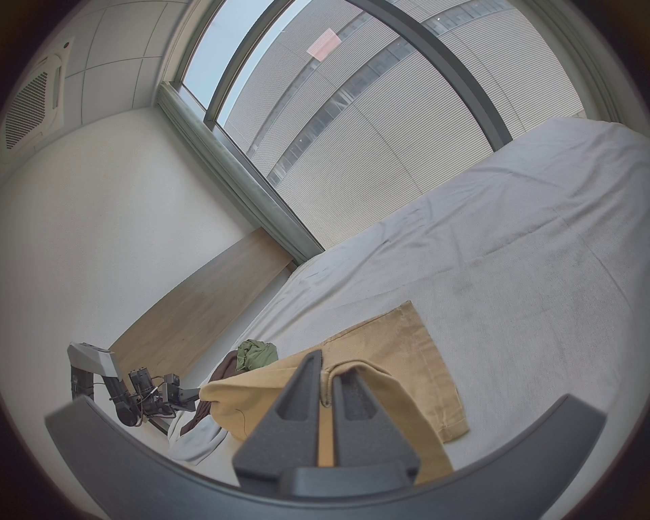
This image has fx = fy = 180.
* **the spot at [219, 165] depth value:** 1.19 meters
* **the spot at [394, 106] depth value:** 0.74 meters
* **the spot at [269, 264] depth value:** 1.32 meters
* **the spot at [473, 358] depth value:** 0.15 meters
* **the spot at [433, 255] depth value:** 0.37 meters
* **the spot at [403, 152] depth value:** 0.86 meters
